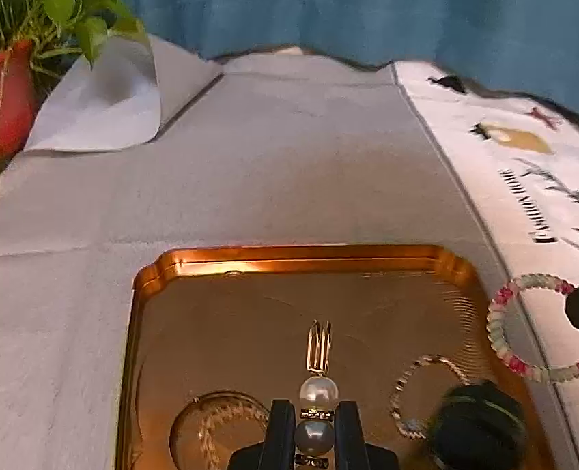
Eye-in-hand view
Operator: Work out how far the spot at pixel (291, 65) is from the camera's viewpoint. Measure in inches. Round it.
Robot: 25 in
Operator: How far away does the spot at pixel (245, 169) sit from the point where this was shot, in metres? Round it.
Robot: 0.42 m
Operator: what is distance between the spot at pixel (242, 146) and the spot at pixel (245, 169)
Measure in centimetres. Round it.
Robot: 5 cm
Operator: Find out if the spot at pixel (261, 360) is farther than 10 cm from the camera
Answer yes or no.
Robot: Yes
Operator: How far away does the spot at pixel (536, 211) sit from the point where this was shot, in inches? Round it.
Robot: 16 in
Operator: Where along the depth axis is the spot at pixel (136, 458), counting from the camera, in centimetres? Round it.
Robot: 21 cm
